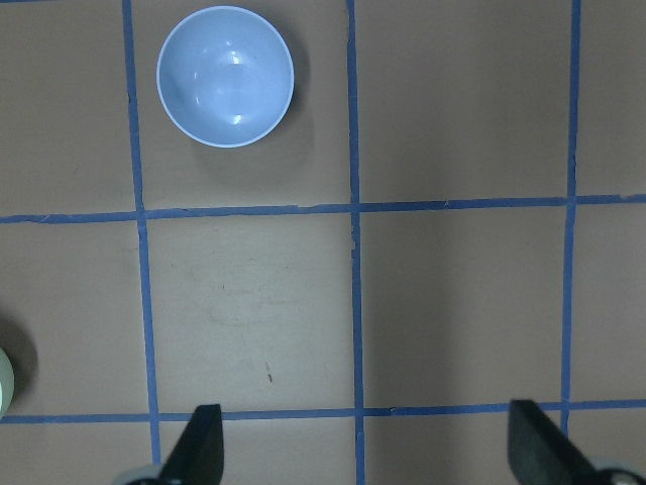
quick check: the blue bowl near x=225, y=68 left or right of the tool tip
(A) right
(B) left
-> B
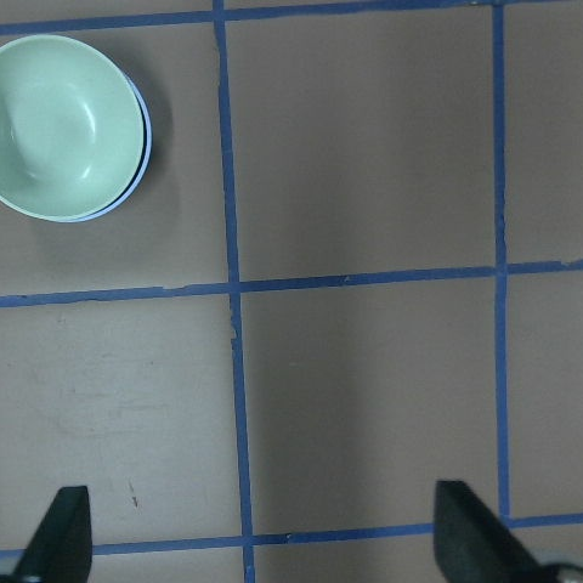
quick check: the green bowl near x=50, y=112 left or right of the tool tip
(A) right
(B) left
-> B
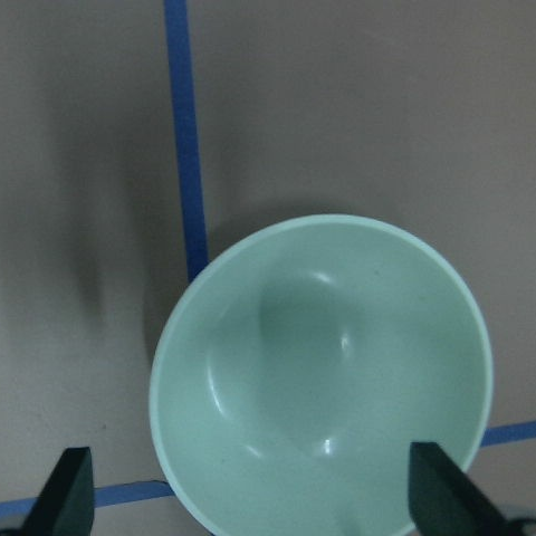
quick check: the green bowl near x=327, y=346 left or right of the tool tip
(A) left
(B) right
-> B
